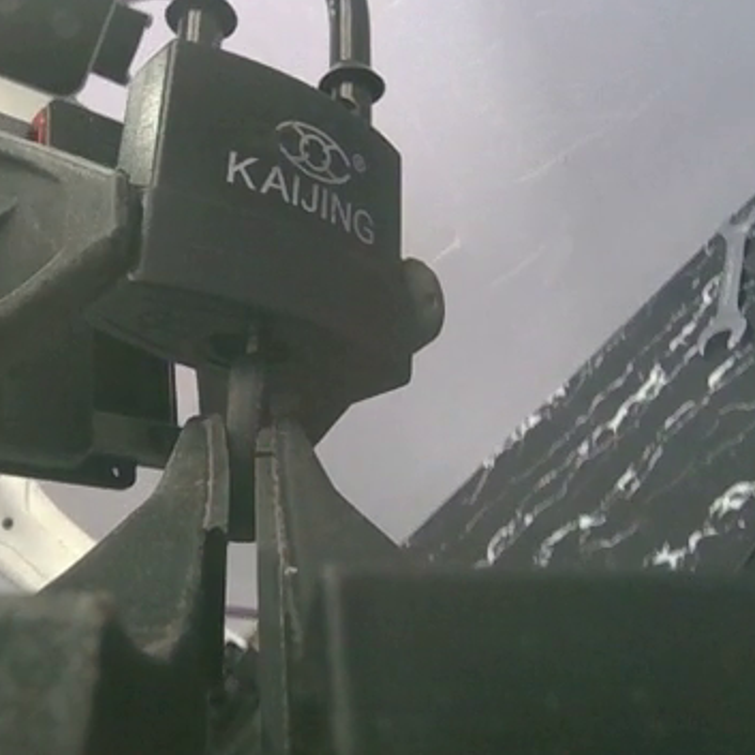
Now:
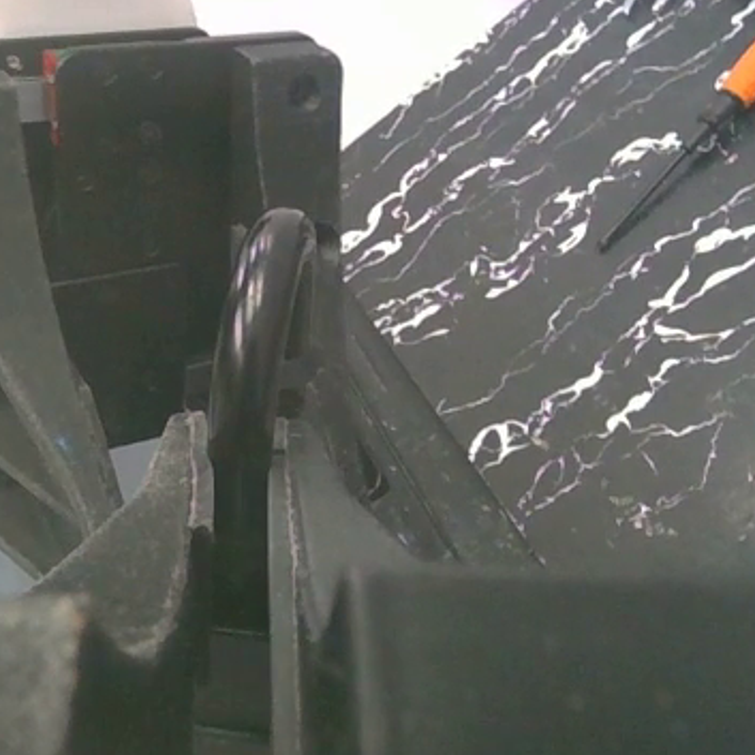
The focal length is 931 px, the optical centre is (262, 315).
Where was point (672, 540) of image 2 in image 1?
out of view
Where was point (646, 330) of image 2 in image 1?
out of view
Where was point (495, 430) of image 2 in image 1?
out of view
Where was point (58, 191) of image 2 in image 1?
out of view
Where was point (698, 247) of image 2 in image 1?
out of view
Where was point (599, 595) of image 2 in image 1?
on the gripper
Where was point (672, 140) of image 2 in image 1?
out of view
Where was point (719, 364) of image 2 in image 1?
out of view
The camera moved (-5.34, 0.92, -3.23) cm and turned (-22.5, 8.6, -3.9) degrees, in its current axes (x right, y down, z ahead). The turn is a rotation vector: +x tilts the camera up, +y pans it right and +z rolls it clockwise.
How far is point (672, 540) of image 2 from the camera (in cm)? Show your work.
Match in image 1: out of view, so can't triangulate
Estimated depth ≈ 42.9 cm
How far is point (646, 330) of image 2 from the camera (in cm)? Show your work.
Match in image 1: out of view, so can't triangulate
Estimated depth ≈ 51.0 cm
